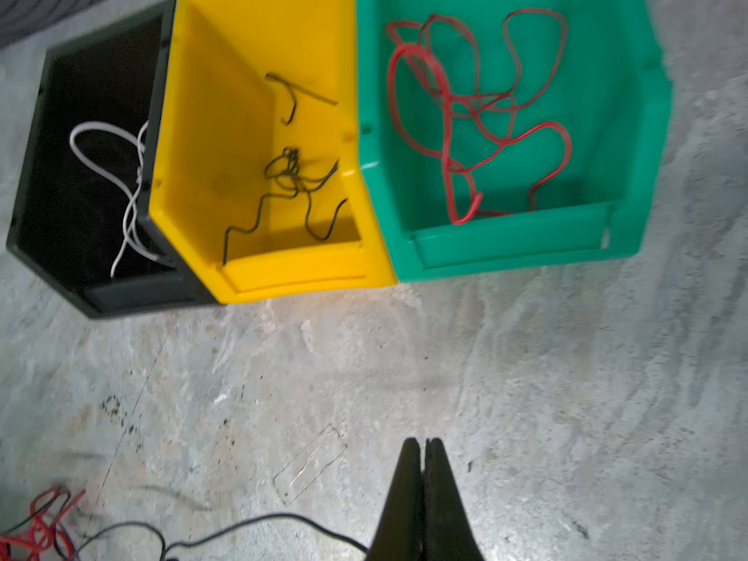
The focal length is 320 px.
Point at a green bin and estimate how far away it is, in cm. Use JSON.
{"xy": [605, 96], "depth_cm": 14.3}
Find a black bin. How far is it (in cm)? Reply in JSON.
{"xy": [104, 73], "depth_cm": 23.9}
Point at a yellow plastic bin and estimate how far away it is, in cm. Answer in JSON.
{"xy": [239, 35], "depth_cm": 21.4}
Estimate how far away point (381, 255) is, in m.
0.167
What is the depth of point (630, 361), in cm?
16.9
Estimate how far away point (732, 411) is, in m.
0.155
